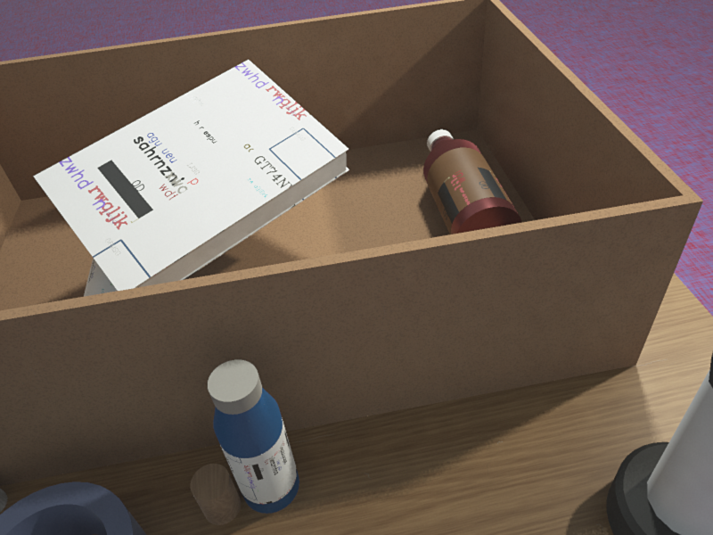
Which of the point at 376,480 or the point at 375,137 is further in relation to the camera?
the point at 375,137

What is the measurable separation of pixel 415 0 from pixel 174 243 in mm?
3014

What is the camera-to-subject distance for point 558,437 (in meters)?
0.45

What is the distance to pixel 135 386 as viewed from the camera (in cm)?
40.2

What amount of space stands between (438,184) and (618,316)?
235 mm

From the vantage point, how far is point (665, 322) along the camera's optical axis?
521 mm

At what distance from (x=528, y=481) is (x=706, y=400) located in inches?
6.37

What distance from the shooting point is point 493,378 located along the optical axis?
46.8 cm

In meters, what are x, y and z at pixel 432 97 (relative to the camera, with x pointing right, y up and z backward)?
(0.094, 0.210, -0.730)

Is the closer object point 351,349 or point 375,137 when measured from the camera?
point 351,349

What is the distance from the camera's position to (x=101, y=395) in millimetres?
402

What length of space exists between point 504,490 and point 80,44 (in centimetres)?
327.8

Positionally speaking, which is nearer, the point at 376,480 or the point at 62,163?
the point at 376,480

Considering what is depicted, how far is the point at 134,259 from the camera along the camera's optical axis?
0.48m

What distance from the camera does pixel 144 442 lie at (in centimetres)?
44.7

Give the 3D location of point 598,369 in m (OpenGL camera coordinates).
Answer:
(0.199, -0.084, -0.485)

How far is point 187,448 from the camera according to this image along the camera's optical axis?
0.46 meters
